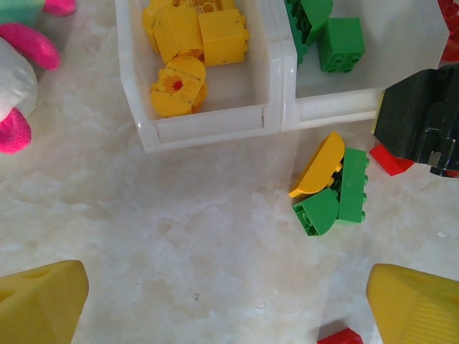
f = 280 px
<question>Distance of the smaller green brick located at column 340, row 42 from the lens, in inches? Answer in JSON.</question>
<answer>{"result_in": 10}</answer>
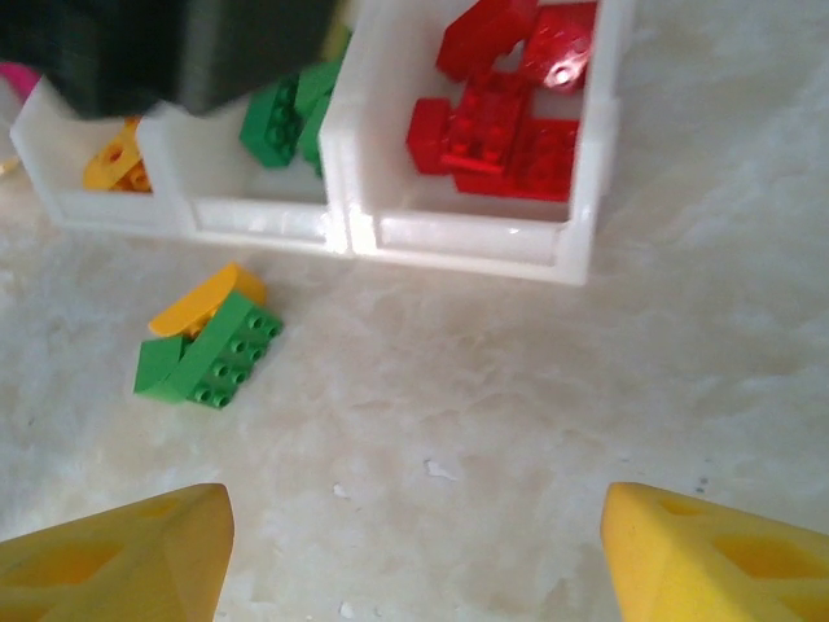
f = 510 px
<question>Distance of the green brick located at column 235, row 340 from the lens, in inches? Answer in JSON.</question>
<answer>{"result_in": 11}</answer>
